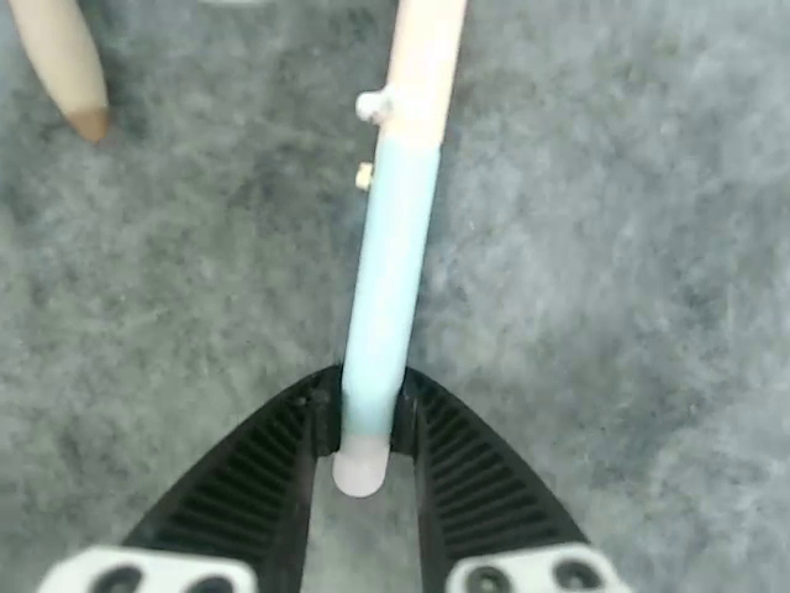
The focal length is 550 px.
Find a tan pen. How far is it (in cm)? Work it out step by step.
Location: (61, 61)
Opposite edges: (38, 76), (97, 53)
Size in the image = √((97 − 38)² + (76 − 53)²) = 63 px
Real size ≈ 1.1 cm
Depth = focal length × real size ÷ size in the image = 550 × 1.1 ÷ 63 = 9.6 cm
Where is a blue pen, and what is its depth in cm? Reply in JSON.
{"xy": [389, 284], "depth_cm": 10.5}
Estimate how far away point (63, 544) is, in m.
0.123
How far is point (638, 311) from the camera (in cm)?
12.1
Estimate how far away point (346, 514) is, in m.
0.127
